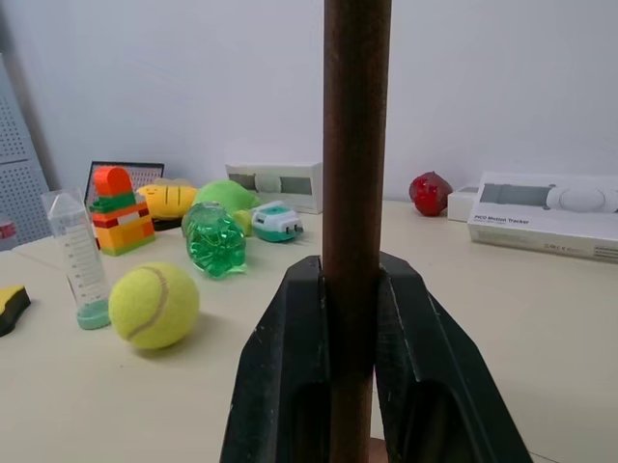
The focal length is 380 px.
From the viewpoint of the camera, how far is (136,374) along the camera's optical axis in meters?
0.264

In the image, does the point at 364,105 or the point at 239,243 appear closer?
the point at 364,105

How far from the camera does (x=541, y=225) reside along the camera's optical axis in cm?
37.8

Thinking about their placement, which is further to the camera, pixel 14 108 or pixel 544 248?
pixel 14 108

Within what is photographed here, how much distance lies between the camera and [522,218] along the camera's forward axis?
392 mm

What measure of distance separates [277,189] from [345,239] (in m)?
0.554

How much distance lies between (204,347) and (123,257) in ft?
0.909

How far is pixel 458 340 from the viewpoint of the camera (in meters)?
0.065

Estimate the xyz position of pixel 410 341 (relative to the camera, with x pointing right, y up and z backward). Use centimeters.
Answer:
(1.7, -1.8, -6.2)

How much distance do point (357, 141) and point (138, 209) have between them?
0.513 meters

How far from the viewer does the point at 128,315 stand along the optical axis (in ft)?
0.861

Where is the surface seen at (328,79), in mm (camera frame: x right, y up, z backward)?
(5, 28, -72)

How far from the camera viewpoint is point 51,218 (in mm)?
307

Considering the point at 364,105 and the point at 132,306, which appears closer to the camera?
the point at 364,105

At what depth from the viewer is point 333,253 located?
0.258 ft

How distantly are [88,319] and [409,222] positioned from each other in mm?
386

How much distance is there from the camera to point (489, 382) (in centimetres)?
6.0

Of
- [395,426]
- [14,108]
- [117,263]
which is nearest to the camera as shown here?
[395,426]

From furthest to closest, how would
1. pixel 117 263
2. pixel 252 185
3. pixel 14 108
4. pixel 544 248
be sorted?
pixel 14 108 → pixel 252 185 → pixel 117 263 → pixel 544 248

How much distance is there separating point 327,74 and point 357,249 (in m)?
0.034

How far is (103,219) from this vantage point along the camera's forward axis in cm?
48.8

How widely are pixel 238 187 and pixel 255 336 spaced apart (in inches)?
21.42

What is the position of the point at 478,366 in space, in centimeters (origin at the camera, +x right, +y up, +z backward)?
(2.8, -2.2, -6.2)
